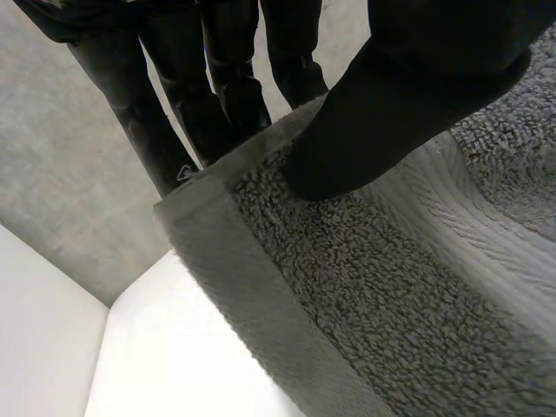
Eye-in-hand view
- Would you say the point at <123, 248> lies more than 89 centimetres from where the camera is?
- no
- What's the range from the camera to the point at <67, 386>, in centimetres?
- The depth is 42 centimetres.
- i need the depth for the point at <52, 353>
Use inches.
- Estimated at 18 inches.
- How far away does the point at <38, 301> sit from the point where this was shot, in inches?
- Its depth is about 20 inches.
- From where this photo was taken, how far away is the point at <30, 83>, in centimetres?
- Its depth is about 54 centimetres.
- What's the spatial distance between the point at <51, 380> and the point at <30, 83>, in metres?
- The distance is about 0.44 metres.
